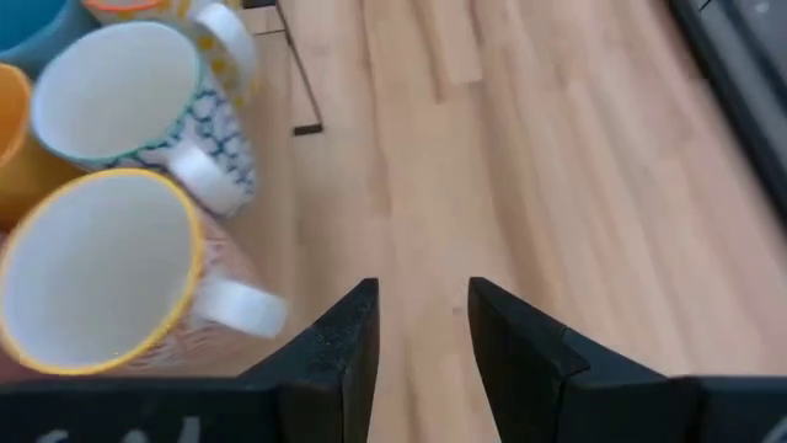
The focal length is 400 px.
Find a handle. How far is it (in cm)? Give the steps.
Position in the image: (234, 303)
Endpoints: (200, 293), (284, 321)
Size in the image = √((284 − 200)² + (321 − 293)²) = 89 px
True size ≈ 3.6 cm
Depth = focal length × true size / size in the image = 400 × 3.6 / 89 = 16.2 cm
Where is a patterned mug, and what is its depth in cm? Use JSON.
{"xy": [205, 19], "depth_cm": 22.1}
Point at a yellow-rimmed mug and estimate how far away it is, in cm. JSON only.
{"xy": [33, 171], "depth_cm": 19.9}
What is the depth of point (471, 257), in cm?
41.3
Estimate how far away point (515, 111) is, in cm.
47.5
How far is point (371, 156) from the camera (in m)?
0.46
